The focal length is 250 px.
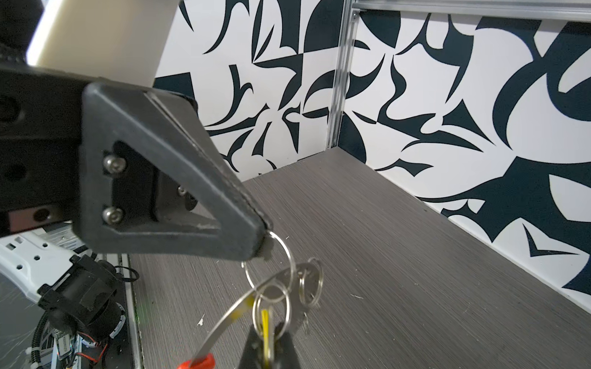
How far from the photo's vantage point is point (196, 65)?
1.869 feet

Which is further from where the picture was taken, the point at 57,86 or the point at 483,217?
the point at 483,217

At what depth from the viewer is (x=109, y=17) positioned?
0.301ft

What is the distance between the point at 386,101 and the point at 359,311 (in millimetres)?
545

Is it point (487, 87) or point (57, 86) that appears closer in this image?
point (57, 86)

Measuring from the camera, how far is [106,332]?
0.352 meters

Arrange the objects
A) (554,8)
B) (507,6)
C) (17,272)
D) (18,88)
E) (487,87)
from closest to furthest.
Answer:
(18,88)
(17,272)
(554,8)
(507,6)
(487,87)

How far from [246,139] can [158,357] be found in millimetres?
557

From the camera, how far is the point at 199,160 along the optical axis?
0.286ft

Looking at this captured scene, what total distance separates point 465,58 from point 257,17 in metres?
0.466

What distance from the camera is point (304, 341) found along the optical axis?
0.403 metres

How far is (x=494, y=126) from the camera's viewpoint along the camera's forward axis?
1.845 ft

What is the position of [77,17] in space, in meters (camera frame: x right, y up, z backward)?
(-0.082, 0.059, -0.085)

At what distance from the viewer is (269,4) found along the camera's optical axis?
23.88 inches

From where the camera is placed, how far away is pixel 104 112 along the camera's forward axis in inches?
3.16

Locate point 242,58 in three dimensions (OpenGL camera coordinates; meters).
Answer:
(-0.140, 0.302, -0.628)

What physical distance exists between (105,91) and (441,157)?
72.3cm

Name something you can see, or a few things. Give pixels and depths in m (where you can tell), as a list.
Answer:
- bench (388,277): 0.511 m
- keyring (216,334)
- yellow key (266,326): 0.084 m
